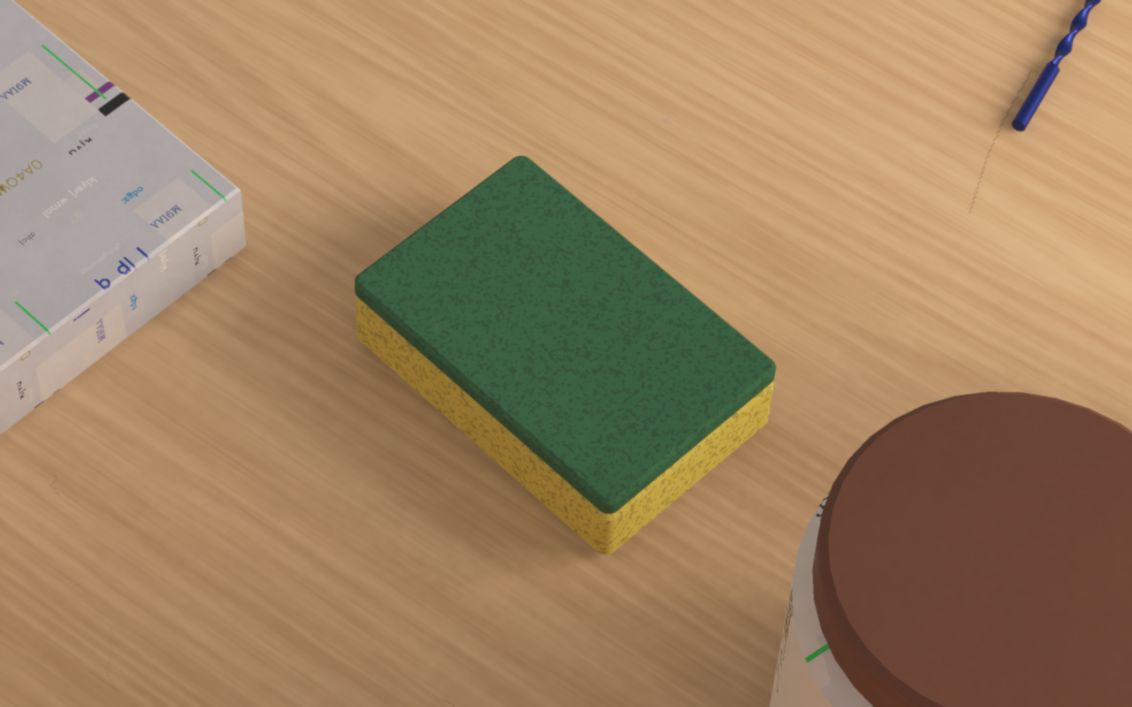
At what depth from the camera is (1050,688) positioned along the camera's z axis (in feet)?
1.965

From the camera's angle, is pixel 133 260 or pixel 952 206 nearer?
pixel 133 260

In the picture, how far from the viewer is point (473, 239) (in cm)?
75.6

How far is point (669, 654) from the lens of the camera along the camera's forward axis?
722 mm

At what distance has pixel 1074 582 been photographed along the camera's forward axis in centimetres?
61.3

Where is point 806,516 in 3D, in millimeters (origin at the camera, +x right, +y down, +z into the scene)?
(58, 39, 744)

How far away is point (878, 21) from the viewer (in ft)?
2.733

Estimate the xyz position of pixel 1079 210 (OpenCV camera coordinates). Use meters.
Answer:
(0.133, -0.037, 0.799)

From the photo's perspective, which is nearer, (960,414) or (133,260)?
(960,414)

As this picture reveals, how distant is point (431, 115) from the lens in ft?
2.658

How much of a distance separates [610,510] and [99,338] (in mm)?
137

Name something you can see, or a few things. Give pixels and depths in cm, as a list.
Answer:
- sponge [563, 352]: 73.8 cm

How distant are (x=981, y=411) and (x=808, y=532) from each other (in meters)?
0.044

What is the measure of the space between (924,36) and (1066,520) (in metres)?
0.241

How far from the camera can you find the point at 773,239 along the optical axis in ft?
2.594

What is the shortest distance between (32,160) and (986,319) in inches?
9.55

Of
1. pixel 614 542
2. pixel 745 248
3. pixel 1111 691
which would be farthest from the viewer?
pixel 745 248

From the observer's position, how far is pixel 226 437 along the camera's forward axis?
0.752 metres
